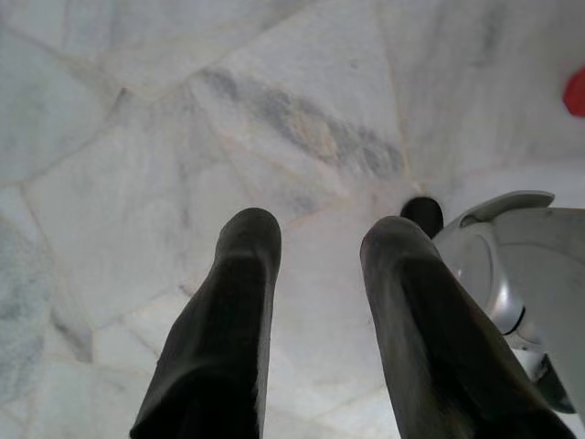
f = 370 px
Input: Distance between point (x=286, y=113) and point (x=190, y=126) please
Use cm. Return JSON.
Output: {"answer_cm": 17.4}
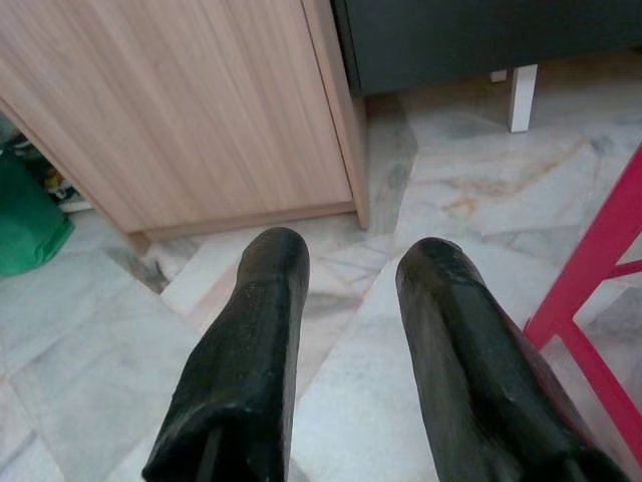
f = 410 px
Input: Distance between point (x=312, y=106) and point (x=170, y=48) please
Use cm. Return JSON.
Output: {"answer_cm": 23.1}
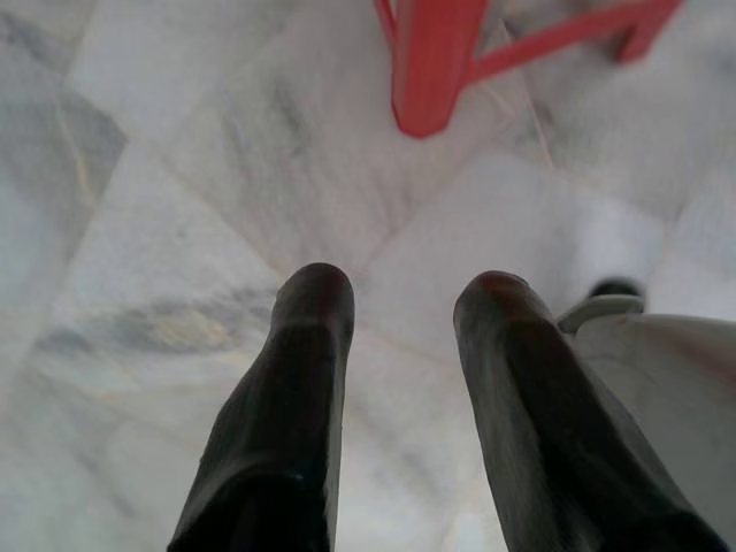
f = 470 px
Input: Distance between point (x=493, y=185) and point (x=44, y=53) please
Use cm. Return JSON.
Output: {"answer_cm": 66.0}
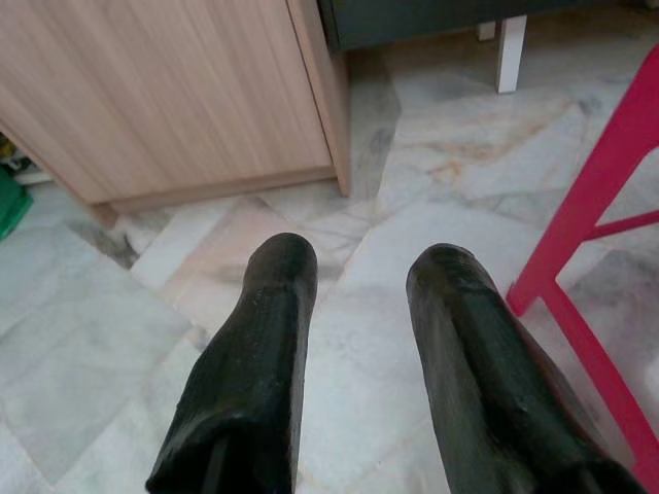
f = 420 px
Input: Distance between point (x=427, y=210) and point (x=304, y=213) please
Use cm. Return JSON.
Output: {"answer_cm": 25.1}
